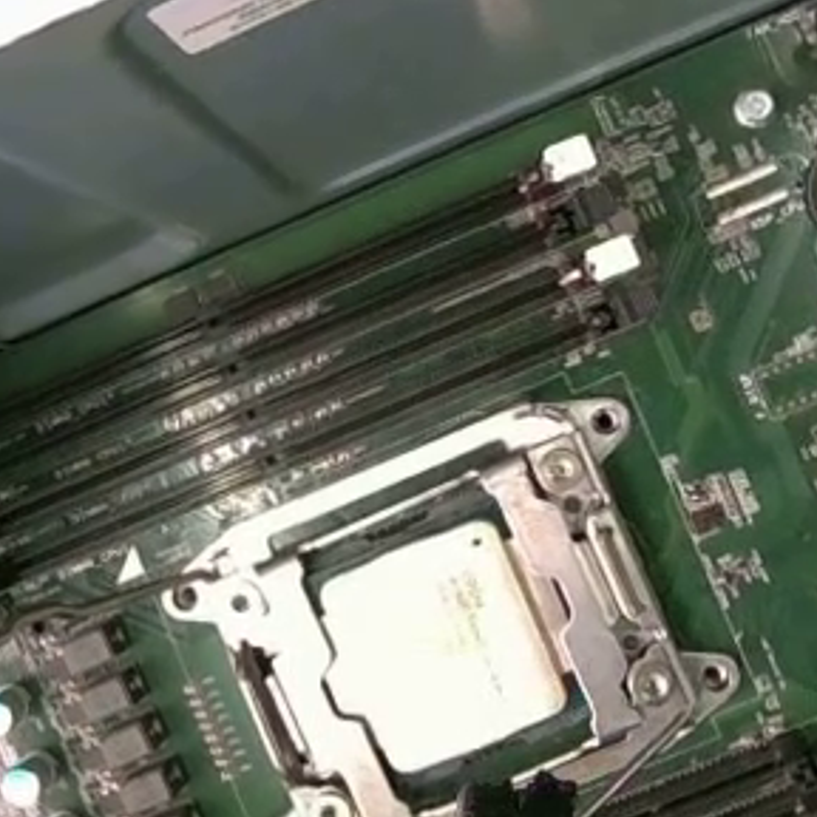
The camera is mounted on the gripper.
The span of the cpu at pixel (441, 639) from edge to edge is 4 cm.
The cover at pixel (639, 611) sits 22 cm from the camera.
